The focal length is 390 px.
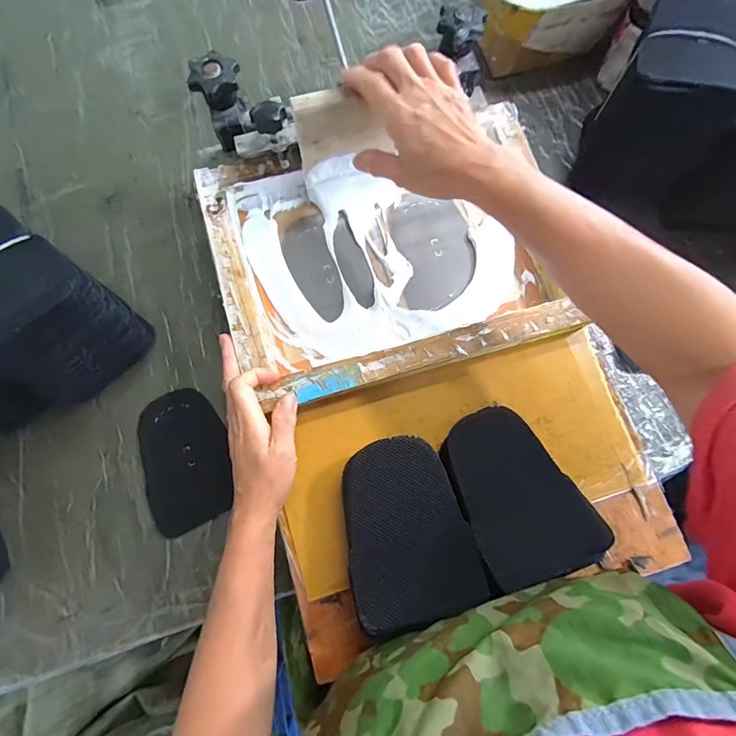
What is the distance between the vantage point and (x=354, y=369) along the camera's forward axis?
0.370 meters

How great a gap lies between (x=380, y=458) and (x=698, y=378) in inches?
9.32

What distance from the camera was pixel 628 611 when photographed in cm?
20.4

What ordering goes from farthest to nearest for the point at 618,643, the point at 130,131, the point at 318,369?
the point at 130,131
the point at 318,369
the point at 618,643

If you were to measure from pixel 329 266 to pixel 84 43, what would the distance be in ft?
1.671

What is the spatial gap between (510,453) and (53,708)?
70.1 cm

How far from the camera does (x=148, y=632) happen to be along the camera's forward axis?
379mm

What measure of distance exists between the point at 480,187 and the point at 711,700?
0.302m

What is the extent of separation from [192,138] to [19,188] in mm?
220

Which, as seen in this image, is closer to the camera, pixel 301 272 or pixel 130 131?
pixel 301 272

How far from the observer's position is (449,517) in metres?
0.337

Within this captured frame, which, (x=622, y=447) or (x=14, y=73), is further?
(x=14, y=73)

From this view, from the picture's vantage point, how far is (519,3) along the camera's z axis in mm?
466

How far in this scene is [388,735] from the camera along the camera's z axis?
18.5cm

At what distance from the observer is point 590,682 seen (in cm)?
17.6

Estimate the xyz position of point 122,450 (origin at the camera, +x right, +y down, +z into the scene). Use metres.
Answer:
(-0.265, 0.089, 0.420)

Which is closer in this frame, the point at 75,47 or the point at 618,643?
the point at 618,643

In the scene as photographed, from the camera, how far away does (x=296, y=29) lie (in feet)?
1.837

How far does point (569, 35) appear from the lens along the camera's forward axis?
491mm

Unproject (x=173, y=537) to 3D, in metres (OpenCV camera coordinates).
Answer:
(-0.200, 0.173, 0.399)

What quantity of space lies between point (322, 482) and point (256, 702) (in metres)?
0.169

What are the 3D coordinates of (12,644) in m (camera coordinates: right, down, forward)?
(-0.347, 0.269, 0.380)

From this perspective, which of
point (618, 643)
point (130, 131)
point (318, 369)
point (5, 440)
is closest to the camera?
point (618, 643)
